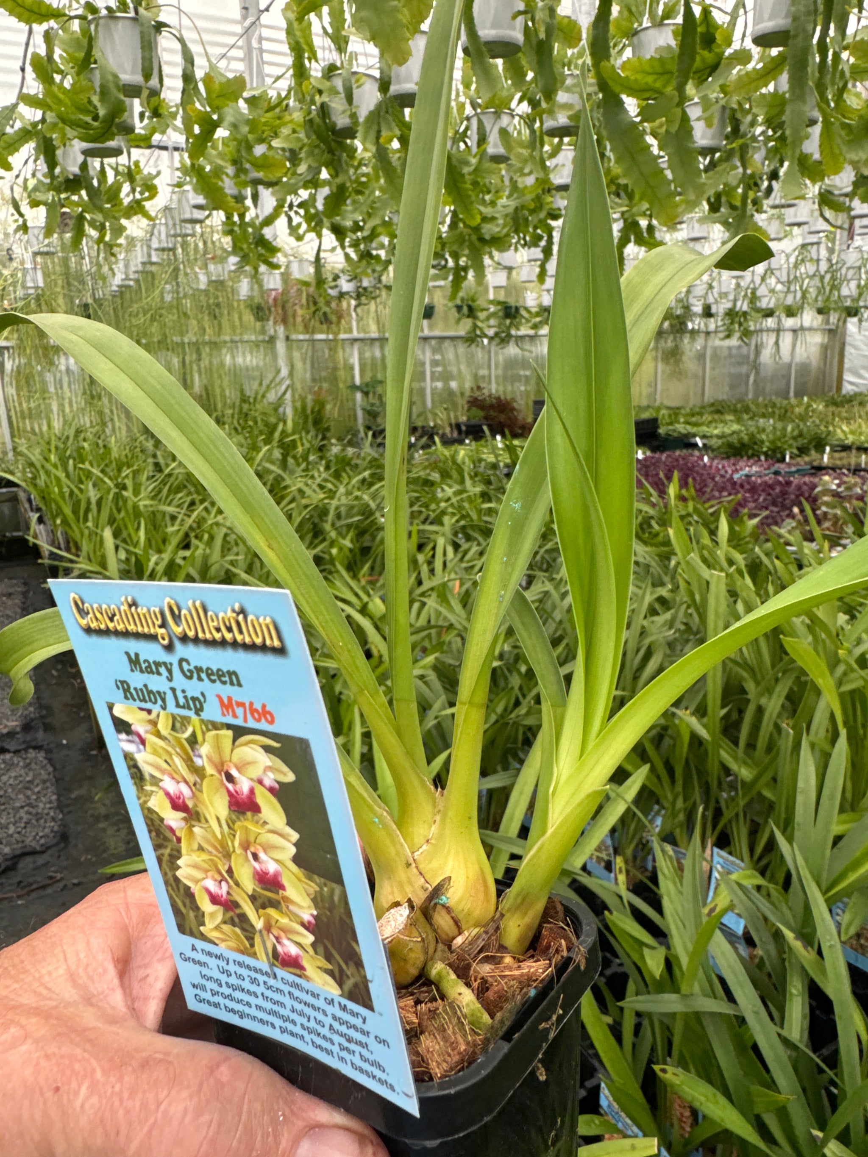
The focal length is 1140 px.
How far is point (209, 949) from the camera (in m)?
0.30
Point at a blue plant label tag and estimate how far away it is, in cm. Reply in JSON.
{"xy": [244, 814], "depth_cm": 26.9}
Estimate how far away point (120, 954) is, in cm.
34.3
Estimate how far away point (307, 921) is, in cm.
26.9
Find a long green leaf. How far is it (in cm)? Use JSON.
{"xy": [591, 428], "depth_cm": 31.6}
